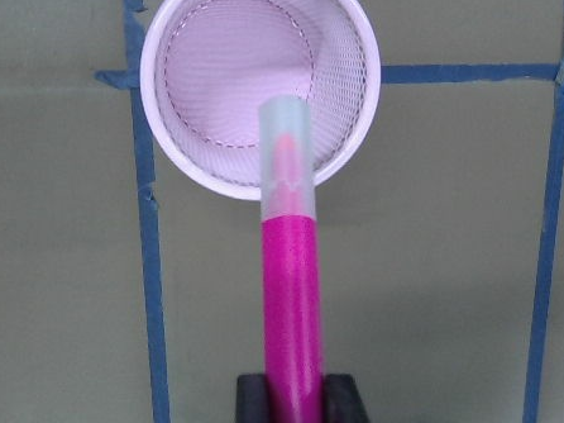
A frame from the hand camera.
Q1. Seen from the camera, which is farther off, the spot at (24, 6) or the spot at (109, 422)?
A1. The spot at (109, 422) is further away.

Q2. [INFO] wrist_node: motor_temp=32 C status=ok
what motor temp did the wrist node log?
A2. 32 C

Q3. Please compare the spot at (539, 136) and the bright pink plastic pen near (291, 300) and say which is nearer to the camera.
A3. Closer: the bright pink plastic pen near (291, 300)

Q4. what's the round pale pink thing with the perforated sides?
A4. It looks like a small plastic basket, seen from above.

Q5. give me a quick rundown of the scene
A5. A dark gripper at the bottom edge is holding a bright pink marker-like object with a translucent cap. Its capped end sits over the rim of a round pale pink basket. The surface underneath is grayish-brown and marked with strips of blue tape.

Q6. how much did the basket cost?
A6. Can't tell from the photo.

